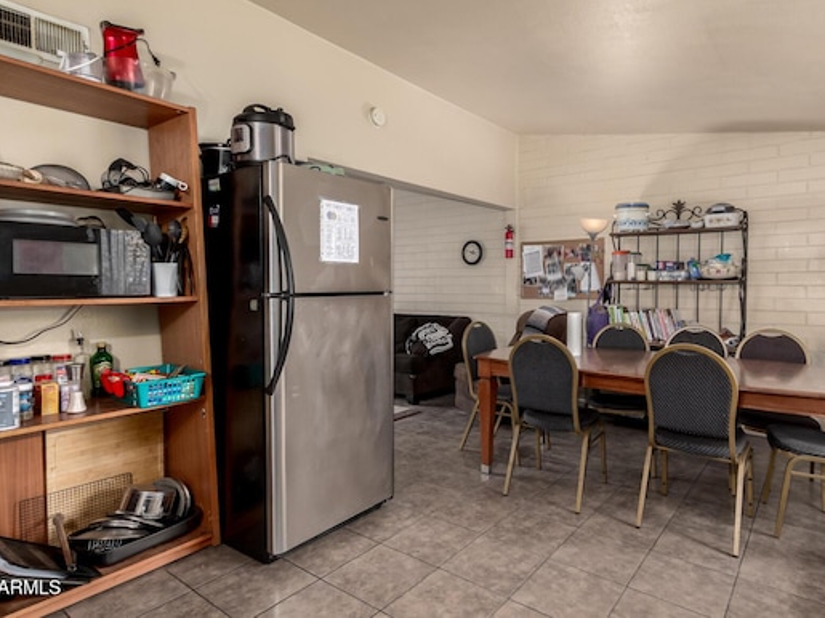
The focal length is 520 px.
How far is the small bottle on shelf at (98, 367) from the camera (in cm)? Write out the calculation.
Edge pixels: (101, 341), (101, 394)
True span ≈ 23.5 cm
Span in pixels = 394 - 341 = 53 px
Distance = focal length * true span / span in pixels = 520 * 23.5 / 53 = 230.6 cm
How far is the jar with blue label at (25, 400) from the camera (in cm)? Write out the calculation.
Edge pixels: (24, 380), (28, 420)
True span ≈ 15.6 cm
Span in pixels = sqrt((28 - 24)^2 + (420 - 380)^2) = 40 px
Distance = focal length * true span / span in pixels = 520 * 15.6 / 40 = 202.8 cm
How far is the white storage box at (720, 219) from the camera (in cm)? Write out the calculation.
Edge pixels: (703, 221), (743, 219)
True span ≈ 32.4 cm
Span in pixels = sqrt((743 - 703)^2 + (221 - 219)^2) = 40 px
Distance = focal length * true span / span in pixels = 520 * 32.4 / 40 = 421.2 cm
